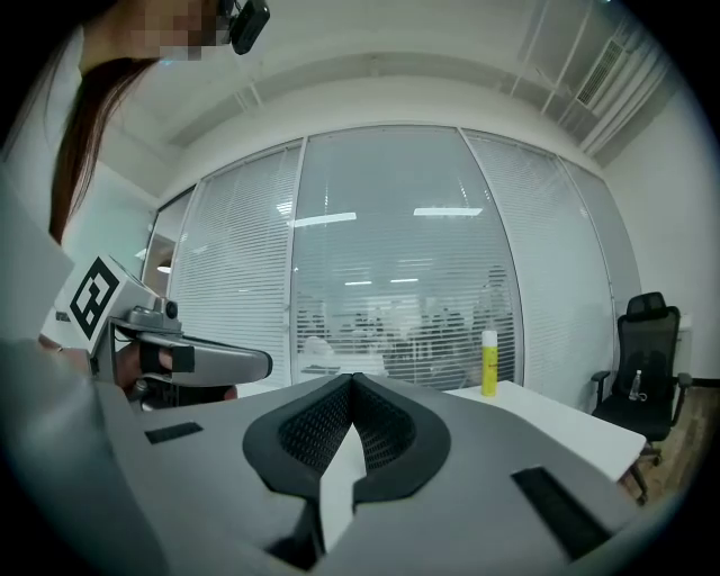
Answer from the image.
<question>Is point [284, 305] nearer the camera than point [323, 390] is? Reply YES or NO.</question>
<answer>NO</answer>
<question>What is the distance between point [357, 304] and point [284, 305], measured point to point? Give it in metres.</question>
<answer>Approx. 0.333 m</answer>
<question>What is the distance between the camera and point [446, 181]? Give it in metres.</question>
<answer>Approx. 0.756 m</answer>
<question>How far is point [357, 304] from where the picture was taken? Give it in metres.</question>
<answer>Approx. 0.698 m</answer>
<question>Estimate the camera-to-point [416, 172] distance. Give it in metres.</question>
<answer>Approx. 0.785 m</answer>
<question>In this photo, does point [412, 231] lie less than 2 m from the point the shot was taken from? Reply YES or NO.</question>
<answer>YES</answer>
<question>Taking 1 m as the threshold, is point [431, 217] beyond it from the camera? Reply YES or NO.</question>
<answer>NO</answer>
